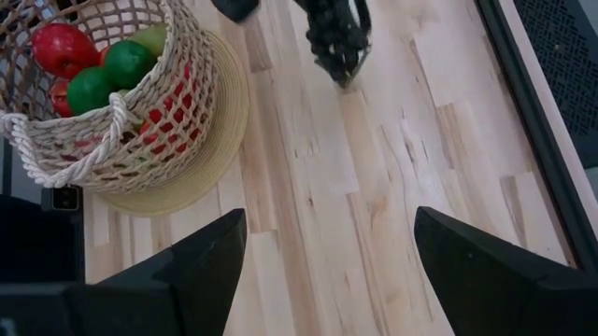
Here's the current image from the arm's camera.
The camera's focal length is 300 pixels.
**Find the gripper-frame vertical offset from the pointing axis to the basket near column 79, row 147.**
down 4.2 centimetres

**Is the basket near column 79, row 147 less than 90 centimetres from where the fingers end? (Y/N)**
Y

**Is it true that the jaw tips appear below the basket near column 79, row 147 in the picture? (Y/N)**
Y

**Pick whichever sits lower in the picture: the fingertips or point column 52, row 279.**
point column 52, row 279

